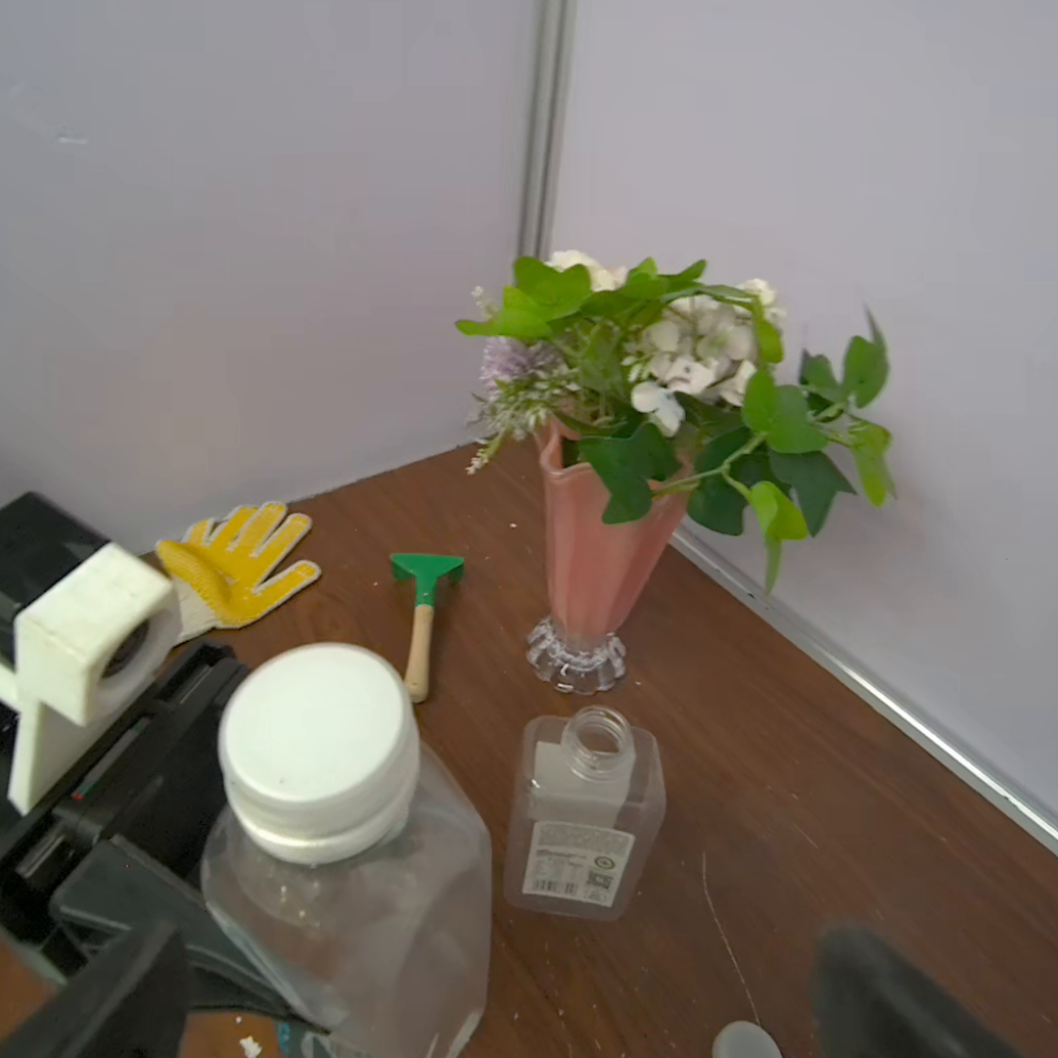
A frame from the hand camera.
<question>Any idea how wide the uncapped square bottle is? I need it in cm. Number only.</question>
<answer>8.7</answer>
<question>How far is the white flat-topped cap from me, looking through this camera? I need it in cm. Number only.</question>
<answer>14.1</answer>
